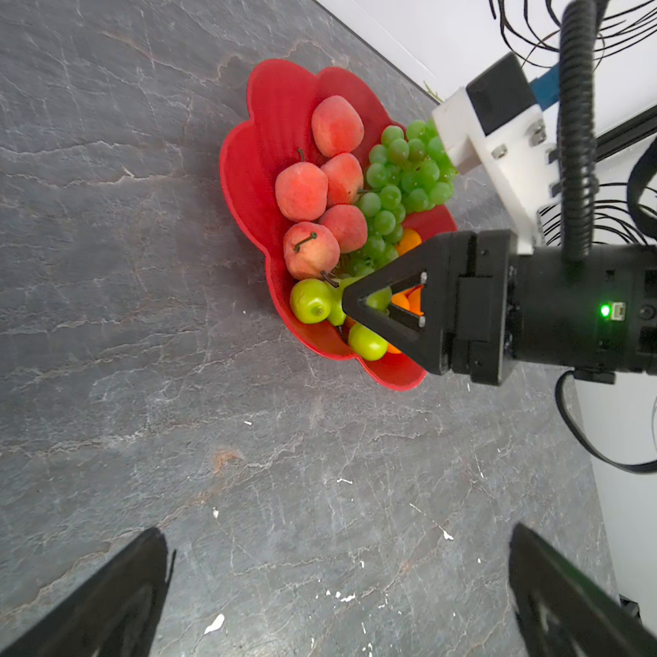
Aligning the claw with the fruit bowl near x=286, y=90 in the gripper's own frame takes 39 millimeters to the left and 115 millimeters up.
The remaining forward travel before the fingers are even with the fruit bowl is 260 millimeters.
